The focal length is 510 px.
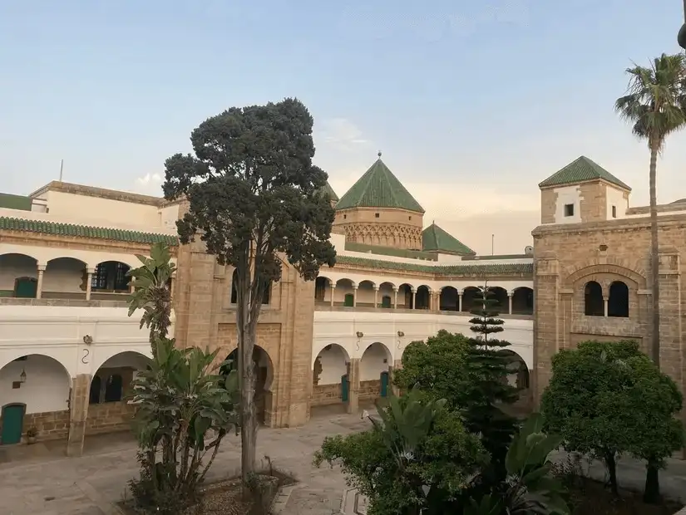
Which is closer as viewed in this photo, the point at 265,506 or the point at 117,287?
the point at 265,506

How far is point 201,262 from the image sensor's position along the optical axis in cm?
2016

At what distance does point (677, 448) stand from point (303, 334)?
1433 cm

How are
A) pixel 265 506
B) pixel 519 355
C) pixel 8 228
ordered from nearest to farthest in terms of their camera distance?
1. pixel 265 506
2. pixel 8 228
3. pixel 519 355

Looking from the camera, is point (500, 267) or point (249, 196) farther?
point (500, 267)

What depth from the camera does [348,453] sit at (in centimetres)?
1023

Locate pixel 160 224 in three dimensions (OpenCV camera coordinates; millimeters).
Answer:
(-8454, -1525, 23828)

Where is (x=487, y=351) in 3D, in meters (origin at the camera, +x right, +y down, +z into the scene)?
(3.64, 2.37, 12.90)

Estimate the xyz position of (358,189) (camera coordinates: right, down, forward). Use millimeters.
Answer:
(1205, -5170, 39156)

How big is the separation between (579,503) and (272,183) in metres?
12.6

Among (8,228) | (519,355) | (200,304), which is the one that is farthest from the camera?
(519,355)

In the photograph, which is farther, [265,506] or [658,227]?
[658,227]

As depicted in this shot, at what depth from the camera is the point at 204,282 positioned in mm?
20203

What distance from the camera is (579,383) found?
51.7 feet

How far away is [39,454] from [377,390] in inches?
686

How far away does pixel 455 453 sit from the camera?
972 cm

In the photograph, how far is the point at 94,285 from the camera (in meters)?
20.2

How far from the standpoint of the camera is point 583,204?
86.4 ft

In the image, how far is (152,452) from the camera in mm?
12625

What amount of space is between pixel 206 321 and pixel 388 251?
45.2ft

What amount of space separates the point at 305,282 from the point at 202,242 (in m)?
5.37

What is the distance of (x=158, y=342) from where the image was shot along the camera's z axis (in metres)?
12.9

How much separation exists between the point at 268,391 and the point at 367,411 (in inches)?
253
